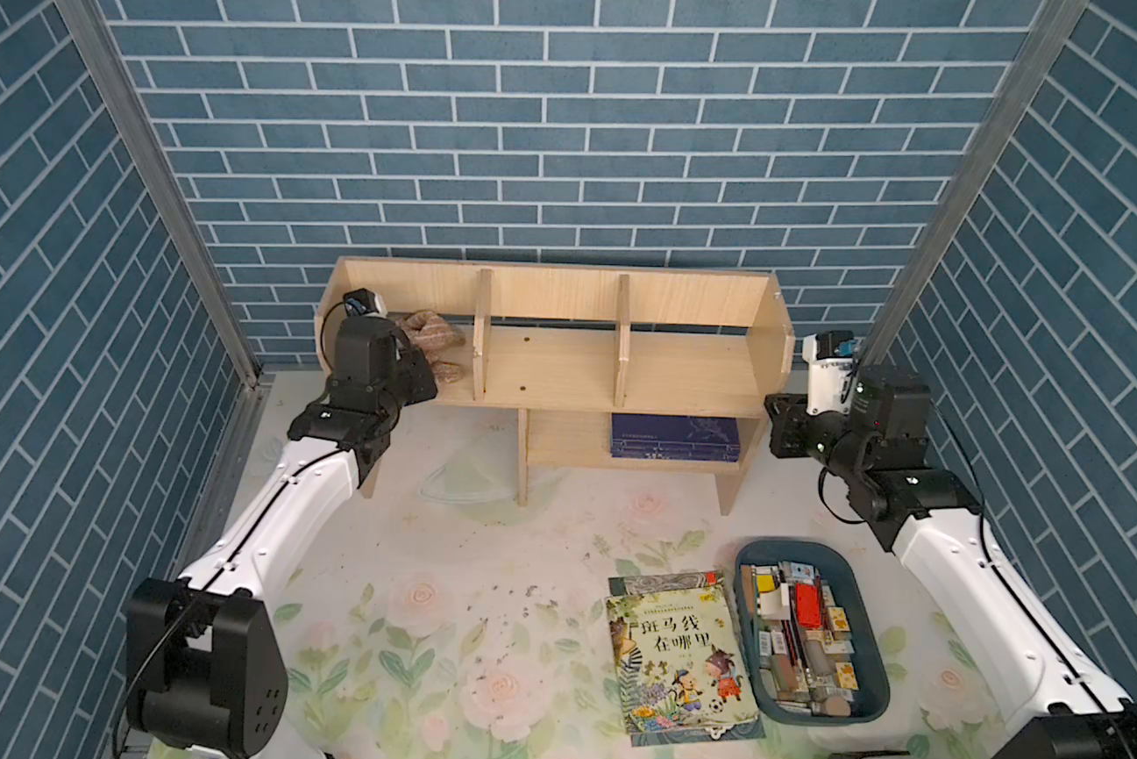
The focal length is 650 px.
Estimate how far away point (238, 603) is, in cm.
46.0
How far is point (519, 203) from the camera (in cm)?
100.3
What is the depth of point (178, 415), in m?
1.029
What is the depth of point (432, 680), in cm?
86.6
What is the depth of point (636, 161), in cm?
95.1
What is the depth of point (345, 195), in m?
0.996
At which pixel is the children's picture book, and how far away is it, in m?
(686, 681), 0.853 m
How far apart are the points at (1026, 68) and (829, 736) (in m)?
0.897
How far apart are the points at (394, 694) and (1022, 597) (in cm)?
70.1
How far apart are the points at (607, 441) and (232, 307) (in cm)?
71.5
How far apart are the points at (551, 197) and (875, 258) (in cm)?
55.9
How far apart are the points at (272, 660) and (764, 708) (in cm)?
62.5
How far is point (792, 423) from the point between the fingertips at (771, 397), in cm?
10.7
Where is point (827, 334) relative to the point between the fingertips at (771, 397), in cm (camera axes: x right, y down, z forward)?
1.7, -6.3, -11.8
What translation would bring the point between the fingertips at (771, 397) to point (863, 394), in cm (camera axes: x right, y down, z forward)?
1.5, 0.6, -20.0
